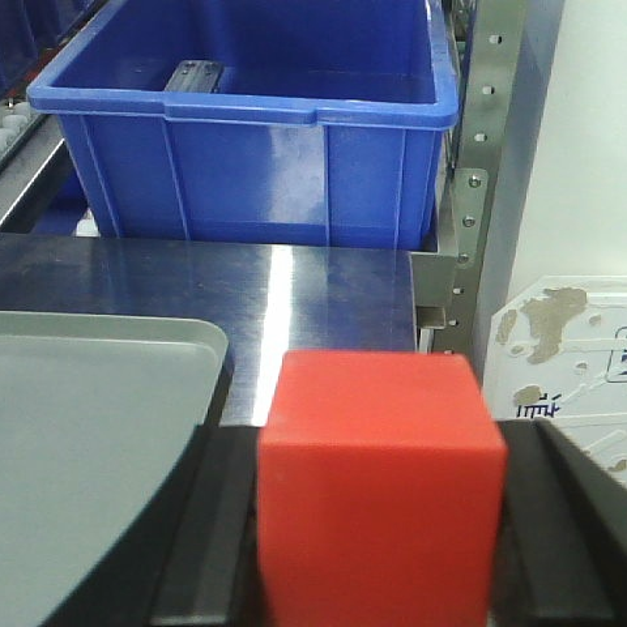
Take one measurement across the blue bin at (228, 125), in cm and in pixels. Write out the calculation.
Physical span ~ 32.6 cm
Endpoints: (60, 125), (453, 125)
Span in the image = 453 - 60 = 393 px
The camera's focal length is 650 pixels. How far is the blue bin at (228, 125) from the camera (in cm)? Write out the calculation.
Distance = focal length * physical span / span in the image = 650 * 32.6 / 393 = 53.9 cm
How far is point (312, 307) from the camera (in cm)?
53.3
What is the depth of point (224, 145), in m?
0.55
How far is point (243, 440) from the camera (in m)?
0.10
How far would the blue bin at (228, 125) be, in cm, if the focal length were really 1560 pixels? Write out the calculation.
Distance = focal length * physical span / span in the image = 1560 * 32.6 / 393 = 129.4 cm
